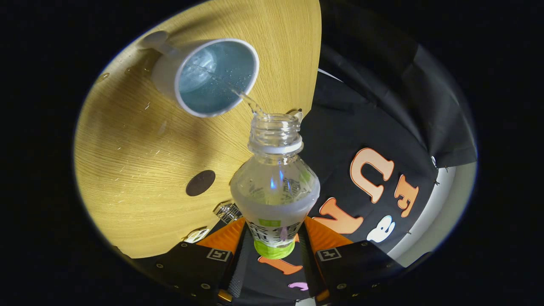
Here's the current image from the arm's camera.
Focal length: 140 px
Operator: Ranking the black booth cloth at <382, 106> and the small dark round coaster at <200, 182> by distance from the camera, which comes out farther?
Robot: the black booth cloth
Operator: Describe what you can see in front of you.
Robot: A clear plastic bottle with a green bottom is between my gripper's fingers, and a cup is tipped beside its open mouth. Behind them are a light wood-grain surface with a dark round spot and a black cloth with large orange letters.
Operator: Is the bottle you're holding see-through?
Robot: Yes, the bottle is made of clear material.
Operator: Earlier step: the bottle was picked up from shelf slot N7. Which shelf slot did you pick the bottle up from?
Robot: I picked the bottle up from shelf slot N7.
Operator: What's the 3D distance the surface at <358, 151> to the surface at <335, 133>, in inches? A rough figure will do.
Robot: 7 inches
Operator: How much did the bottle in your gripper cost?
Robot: I can't tell what the bottle cost from this photo.
